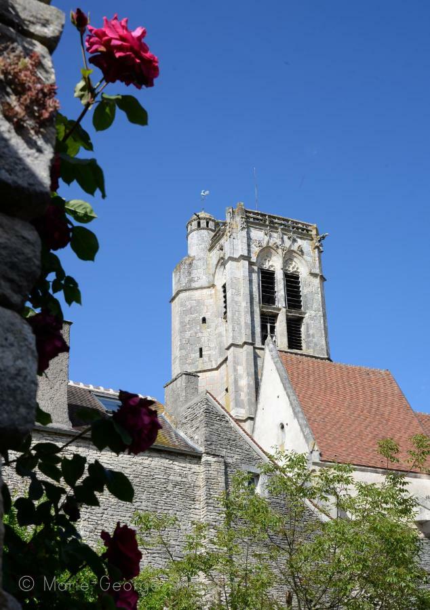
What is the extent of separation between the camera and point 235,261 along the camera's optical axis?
44.8 metres

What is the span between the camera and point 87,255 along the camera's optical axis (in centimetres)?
249

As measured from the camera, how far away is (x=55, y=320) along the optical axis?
7.43ft

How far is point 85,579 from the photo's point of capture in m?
8.62

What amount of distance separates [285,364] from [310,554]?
1257 centimetres

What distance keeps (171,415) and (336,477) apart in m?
5.03

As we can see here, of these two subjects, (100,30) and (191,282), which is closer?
(100,30)

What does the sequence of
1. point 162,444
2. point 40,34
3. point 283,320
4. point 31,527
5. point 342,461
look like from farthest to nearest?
point 283,320 → point 342,461 → point 162,444 → point 31,527 → point 40,34

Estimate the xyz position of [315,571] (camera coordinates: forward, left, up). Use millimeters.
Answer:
(11109, -1432, -3785)

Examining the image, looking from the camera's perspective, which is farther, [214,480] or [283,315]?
[283,315]

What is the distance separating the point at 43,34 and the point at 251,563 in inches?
428

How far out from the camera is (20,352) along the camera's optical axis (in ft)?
5.69

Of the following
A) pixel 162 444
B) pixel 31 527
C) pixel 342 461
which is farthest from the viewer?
pixel 342 461

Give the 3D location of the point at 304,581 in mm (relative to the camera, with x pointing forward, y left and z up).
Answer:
(11070, -1264, -3916)

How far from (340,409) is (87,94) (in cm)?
2023

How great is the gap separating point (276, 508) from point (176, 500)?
5.63ft

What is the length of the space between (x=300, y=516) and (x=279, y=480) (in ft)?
2.32

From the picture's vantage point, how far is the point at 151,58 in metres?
2.30

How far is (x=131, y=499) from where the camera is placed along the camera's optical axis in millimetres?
2197

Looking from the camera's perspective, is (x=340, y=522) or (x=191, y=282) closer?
(x=340, y=522)

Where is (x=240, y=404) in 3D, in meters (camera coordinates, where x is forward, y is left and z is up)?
(40.09, -1.31, -5.10)

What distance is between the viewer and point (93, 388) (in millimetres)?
16016

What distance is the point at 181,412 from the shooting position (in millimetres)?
15555
